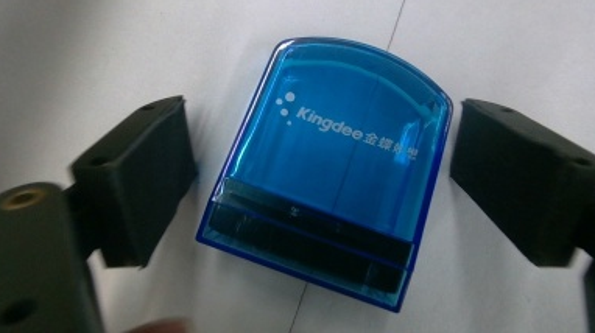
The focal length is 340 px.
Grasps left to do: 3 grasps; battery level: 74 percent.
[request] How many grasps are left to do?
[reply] 3 grasps
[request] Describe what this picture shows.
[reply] A shiny, see-through blue plastic case with white printed lettering lies on a pale surface between two black gripper jaws.
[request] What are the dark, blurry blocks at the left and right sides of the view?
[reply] The gripper's jaws
[request] I need the width of the blue box at 334,170. Reply in plain English.
[reply] The blue box at 334,170 is approximately 48 millimetres in width.
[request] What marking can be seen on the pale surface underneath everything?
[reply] A thin dark line runs across it.
